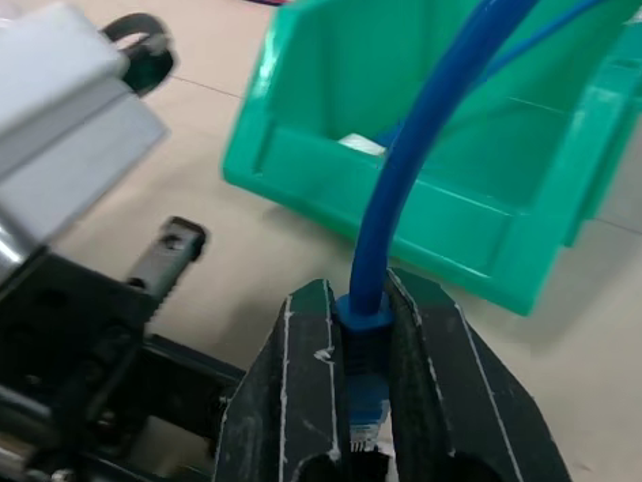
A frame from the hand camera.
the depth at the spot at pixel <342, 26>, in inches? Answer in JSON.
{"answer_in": 8.2}

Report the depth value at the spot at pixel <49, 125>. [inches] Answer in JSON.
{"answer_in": 3.3}

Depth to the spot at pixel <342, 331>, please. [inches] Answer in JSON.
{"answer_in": 3.3}

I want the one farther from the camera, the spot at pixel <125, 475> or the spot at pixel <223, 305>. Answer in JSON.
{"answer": "spot at pixel <223, 305>"}

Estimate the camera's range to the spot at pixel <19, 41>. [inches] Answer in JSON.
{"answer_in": 3.3}

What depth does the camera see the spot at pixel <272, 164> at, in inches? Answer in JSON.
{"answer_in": 7.4}

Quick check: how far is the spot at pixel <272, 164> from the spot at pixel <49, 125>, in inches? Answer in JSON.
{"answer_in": 4.2}

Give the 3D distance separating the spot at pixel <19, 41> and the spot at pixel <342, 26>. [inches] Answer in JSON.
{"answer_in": 5.7}

